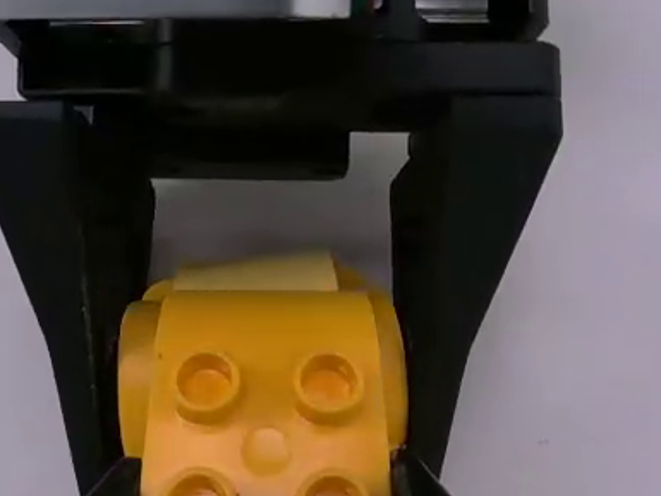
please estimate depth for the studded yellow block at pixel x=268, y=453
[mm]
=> 86 millimeters
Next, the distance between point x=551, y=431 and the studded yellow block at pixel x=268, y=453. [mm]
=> 94 millimeters
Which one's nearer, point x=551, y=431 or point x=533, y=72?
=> point x=533, y=72
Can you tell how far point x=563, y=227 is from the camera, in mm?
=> 194 millimeters
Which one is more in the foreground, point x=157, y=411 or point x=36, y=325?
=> point x=157, y=411
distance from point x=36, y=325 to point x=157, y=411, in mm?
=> 92 millimeters
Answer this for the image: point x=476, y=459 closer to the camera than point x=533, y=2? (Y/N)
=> N
